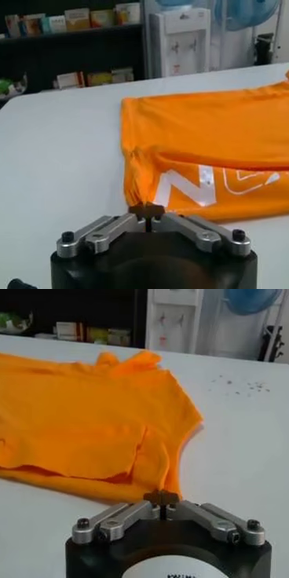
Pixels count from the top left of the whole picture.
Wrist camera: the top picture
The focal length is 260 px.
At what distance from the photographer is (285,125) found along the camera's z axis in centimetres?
37.5

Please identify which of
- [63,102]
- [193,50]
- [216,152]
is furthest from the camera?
[193,50]

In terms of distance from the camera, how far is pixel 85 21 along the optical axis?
161.0 centimetres

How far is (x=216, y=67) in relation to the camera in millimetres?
1985

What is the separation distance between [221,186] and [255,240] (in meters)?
0.063

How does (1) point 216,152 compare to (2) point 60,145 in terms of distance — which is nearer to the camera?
(1) point 216,152

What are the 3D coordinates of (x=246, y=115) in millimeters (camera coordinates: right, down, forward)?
(160, -45, 414)

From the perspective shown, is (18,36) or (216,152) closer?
(216,152)

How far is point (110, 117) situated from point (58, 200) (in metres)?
0.216

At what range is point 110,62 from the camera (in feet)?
6.057

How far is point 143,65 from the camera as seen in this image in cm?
188.5

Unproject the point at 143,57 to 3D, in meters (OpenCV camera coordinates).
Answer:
(-0.011, -0.619, 1.849)

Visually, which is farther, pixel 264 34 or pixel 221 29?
pixel 264 34

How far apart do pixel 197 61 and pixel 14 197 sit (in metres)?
1.504

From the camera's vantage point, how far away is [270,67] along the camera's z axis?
63.5cm

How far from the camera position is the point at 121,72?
1.794 metres

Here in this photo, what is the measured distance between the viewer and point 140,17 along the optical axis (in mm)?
1523

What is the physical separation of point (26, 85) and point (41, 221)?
1.786 metres

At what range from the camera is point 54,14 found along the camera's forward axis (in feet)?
5.493

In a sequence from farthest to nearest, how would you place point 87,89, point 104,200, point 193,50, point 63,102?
point 193,50 → point 87,89 → point 63,102 → point 104,200

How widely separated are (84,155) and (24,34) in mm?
1638

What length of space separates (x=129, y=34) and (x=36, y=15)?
2.014ft

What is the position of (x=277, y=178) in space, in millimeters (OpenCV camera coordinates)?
(131, 33, 258)
